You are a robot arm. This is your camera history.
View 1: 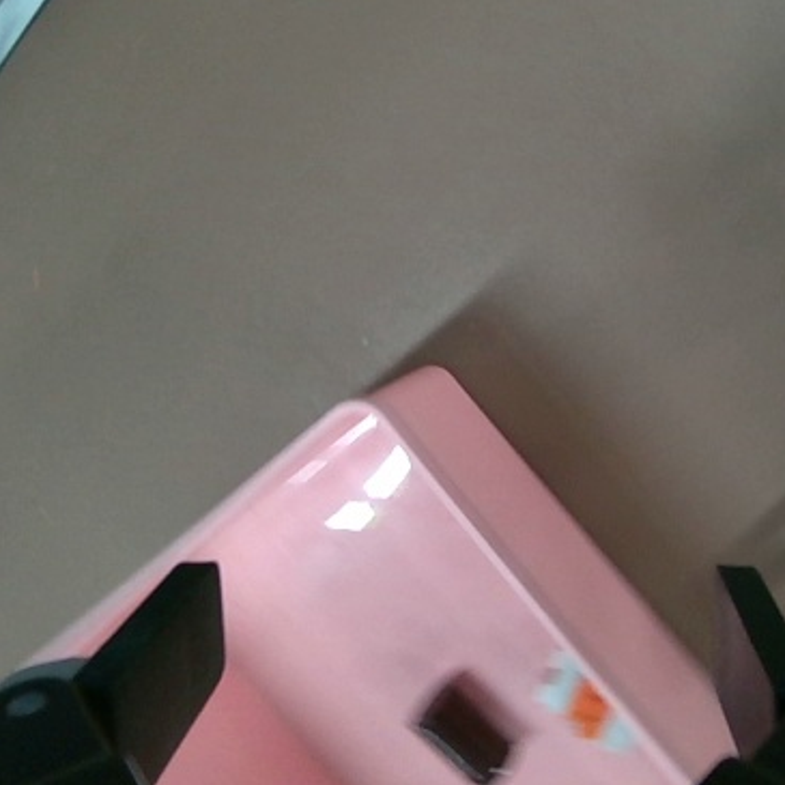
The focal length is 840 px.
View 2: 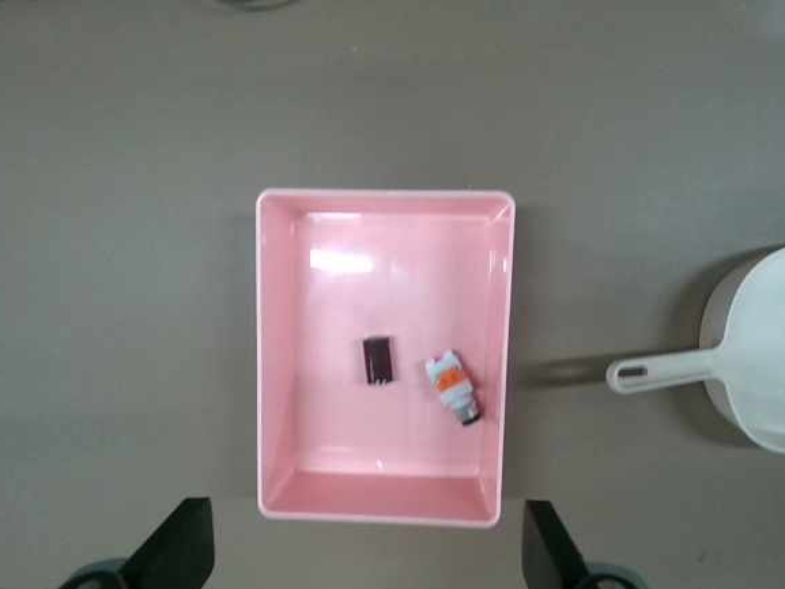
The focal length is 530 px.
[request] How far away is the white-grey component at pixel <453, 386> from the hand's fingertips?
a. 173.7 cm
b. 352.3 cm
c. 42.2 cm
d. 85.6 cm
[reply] c.
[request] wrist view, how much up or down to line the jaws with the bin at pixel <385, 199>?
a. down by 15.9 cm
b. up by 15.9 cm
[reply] b.
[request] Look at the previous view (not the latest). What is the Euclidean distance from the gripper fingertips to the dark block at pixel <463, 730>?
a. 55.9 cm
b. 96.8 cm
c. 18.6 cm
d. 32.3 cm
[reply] d.
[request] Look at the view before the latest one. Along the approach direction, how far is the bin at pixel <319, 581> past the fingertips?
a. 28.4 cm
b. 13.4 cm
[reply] a.
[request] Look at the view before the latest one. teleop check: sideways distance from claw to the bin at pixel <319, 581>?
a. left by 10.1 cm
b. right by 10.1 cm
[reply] a.
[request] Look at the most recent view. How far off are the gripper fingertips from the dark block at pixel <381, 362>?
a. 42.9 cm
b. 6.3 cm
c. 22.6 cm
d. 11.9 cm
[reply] a.
